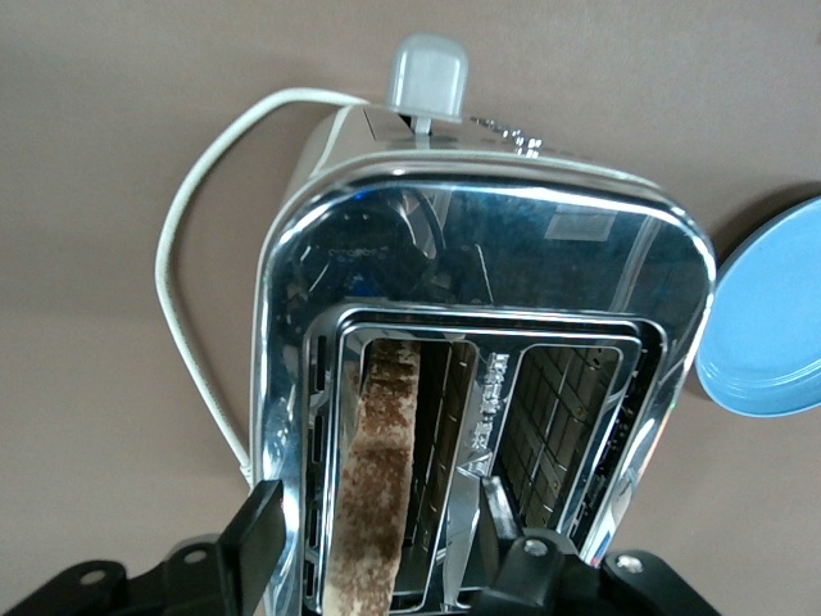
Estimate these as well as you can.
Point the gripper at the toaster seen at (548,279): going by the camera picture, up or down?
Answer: Up
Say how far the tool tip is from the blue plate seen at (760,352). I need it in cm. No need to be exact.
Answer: 39 cm
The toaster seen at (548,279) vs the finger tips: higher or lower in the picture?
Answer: Higher
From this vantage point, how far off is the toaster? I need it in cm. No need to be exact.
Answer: 15 cm
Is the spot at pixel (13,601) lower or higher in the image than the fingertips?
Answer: Lower
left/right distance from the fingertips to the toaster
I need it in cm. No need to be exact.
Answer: 5 cm right
